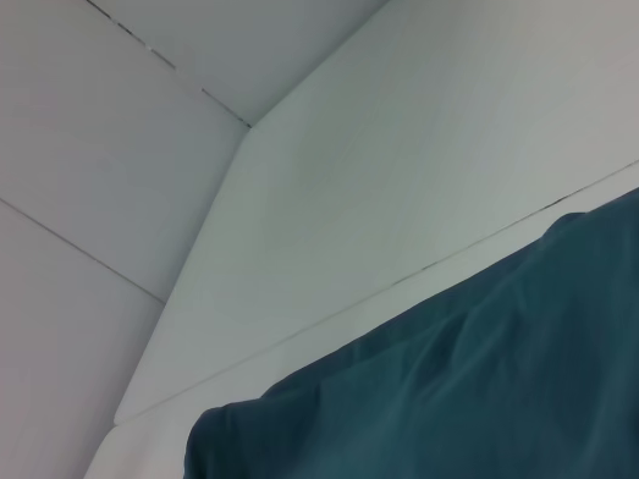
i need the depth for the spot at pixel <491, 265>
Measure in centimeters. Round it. Looks like 48 cm.
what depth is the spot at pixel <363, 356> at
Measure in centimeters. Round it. 55 cm.
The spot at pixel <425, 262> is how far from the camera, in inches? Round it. About 22 in.
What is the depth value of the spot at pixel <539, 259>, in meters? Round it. About 0.43 m from the camera.
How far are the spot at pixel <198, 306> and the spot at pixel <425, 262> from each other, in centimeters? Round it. approx 47 cm
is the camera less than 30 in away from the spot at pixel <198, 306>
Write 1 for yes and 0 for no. 0
